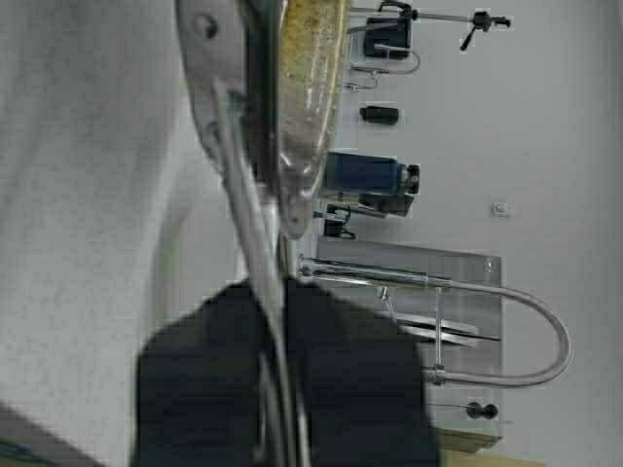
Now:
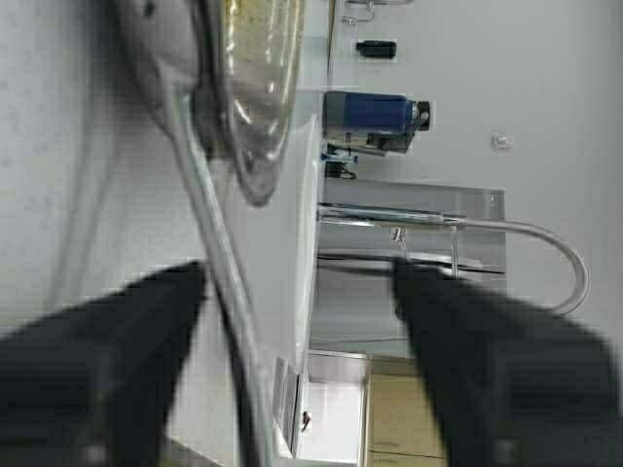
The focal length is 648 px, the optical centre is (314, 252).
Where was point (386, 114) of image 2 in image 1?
[377, 176]
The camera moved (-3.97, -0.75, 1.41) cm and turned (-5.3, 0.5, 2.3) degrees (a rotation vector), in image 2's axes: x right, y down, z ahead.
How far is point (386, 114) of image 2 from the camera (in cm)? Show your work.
In image 1: (377, 176)
Lens distortion: small
Corrected for the turn = (377, 176) rotated by (5.3, -0.5, -2.3) degrees = (368, 112)
Disparity in x = 368 - 386 = -18 px
Pixels from centre = 368 - 314 = 54 px
Depth = (focal length × move right - pixels from centre × move ahead) / disparity = (648 × (-3.97) - 54 × 1.41) / (-18) = (-2572.56 - 76.14) / (-18) = -2648.7 / (-18) = 147.1 cm
